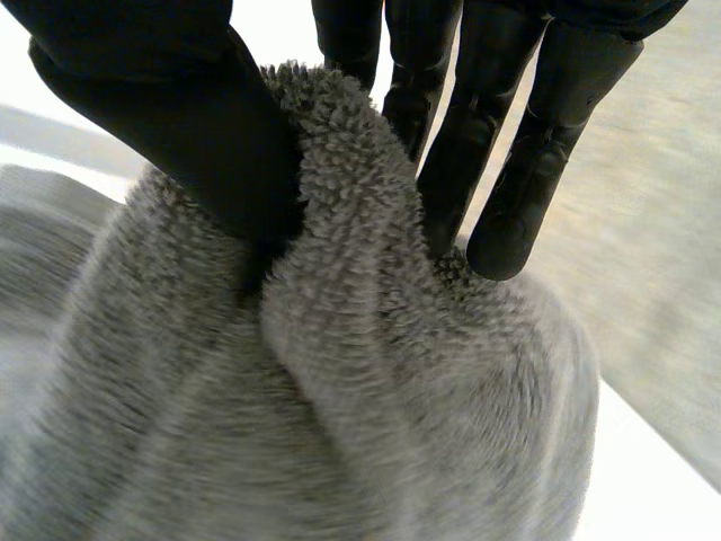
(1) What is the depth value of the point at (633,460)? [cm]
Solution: Around 41.6cm
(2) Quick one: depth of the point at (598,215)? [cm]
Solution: Around 58.7cm
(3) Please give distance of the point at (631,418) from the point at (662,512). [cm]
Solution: Around 16.3cm
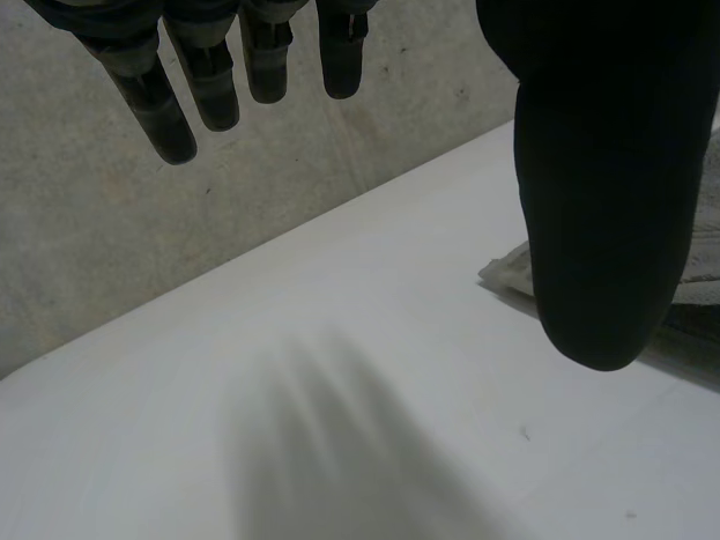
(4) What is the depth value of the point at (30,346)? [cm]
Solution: Around 57.9cm
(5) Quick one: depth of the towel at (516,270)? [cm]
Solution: Around 30.1cm
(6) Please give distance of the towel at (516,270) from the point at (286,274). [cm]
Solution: Around 27.2cm
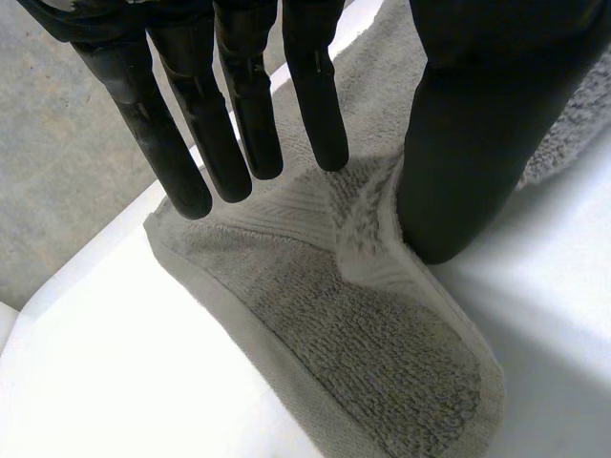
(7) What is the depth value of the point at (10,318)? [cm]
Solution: Around 54.7cm
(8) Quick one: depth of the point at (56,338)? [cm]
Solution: Around 38.9cm
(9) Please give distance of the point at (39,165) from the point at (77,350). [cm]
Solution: Around 35.1cm
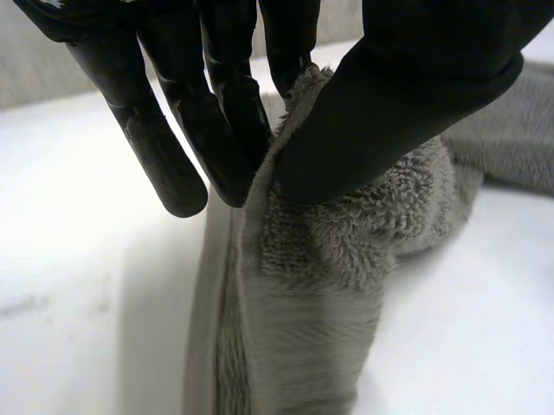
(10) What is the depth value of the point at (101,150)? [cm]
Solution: Around 37.1cm
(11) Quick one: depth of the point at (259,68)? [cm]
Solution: Around 61.7cm
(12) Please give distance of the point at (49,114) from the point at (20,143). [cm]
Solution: Around 12.6cm
